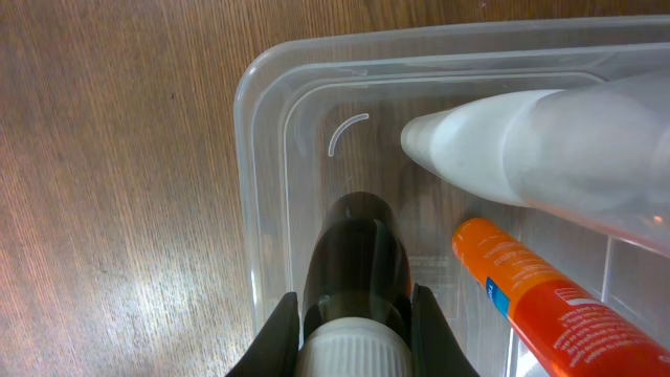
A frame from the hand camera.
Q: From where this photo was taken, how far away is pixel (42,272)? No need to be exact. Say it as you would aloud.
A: Twenty-three centimetres.
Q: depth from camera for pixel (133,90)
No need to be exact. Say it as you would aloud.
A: Twenty centimetres.
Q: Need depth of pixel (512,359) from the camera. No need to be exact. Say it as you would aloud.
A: Twenty-one centimetres.
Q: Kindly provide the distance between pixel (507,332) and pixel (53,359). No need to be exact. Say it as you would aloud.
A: Thirty-one centimetres.
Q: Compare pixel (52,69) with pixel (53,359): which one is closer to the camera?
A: Pixel (52,69).
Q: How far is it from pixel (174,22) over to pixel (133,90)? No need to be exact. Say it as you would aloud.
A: Five centimetres.
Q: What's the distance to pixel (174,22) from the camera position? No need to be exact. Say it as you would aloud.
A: Nineteen centimetres.
